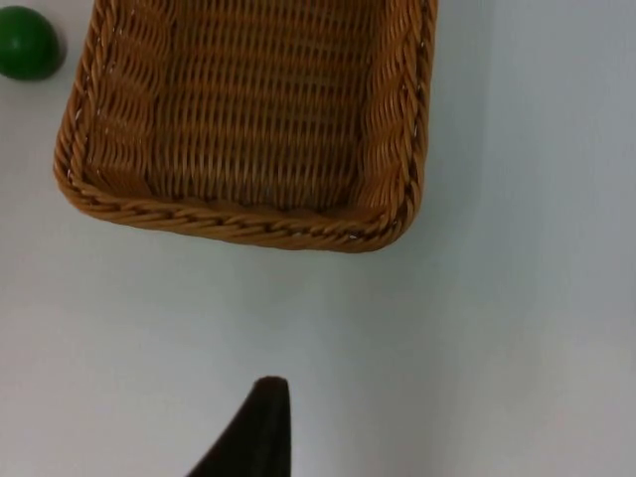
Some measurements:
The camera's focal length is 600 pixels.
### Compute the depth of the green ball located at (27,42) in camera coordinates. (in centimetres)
It's roughly 37.1 cm from the lens.

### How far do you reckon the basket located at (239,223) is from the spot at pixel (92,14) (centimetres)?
~14.8 cm

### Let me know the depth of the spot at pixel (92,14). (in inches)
I'd estimate 13.5 in.

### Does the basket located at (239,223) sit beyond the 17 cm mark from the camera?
yes

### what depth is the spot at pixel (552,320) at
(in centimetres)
It's roughly 36.9 cm from the lens.

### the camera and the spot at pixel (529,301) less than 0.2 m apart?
no

